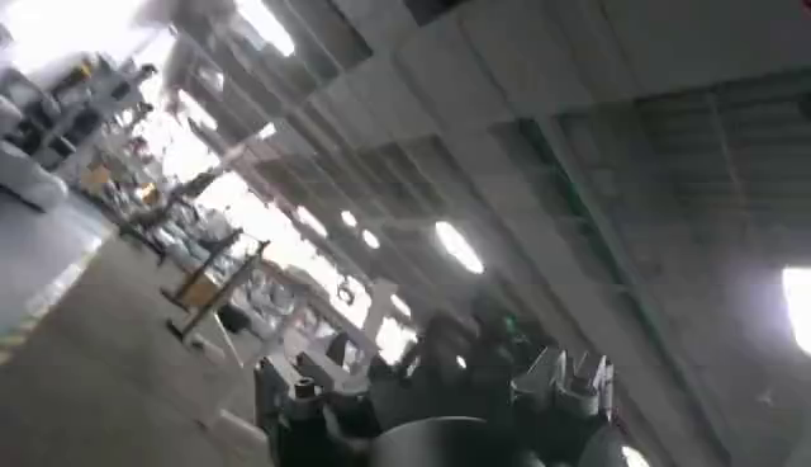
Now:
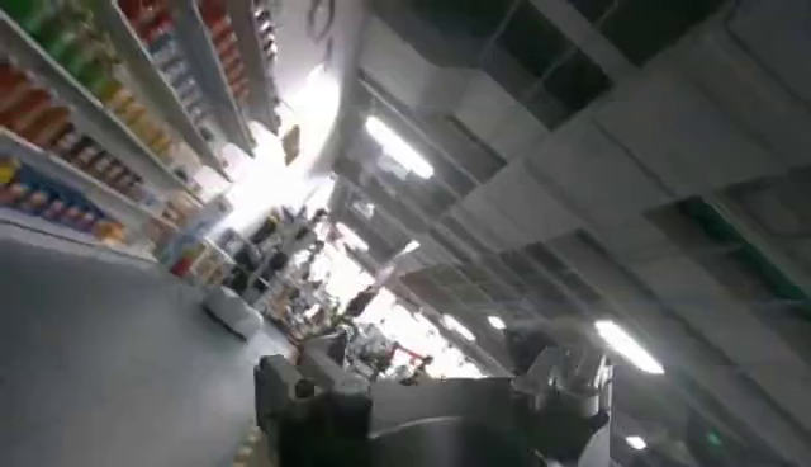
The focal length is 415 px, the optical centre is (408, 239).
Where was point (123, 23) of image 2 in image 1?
out of view
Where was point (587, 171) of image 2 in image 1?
[447, 77]
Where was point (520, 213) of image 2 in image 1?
[380, 110]
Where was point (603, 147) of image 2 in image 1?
[465, 54]
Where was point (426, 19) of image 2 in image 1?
out of view
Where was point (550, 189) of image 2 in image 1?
[412, 89]
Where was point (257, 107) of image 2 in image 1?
out of view
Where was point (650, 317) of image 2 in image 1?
[480, 223]
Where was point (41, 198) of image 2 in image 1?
out of view
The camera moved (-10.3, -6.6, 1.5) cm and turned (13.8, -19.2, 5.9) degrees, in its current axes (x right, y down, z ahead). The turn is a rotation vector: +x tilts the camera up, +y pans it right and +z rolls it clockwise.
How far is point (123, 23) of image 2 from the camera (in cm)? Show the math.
Same point in image 1: out of view, so can't triangulate
Estimated depth ~ 165.7 cm
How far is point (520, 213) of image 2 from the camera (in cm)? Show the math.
Same point in image 1: (380, 110)
Lens distortion: small
Without the rotation = (380, 110) rotated by (-13.8, 19.2, -5.9) degrees = (512, 209)
Shift in x = 512 - 520 = -8 px, too small to triangulate
Estimated depth ~ 622.7 cm
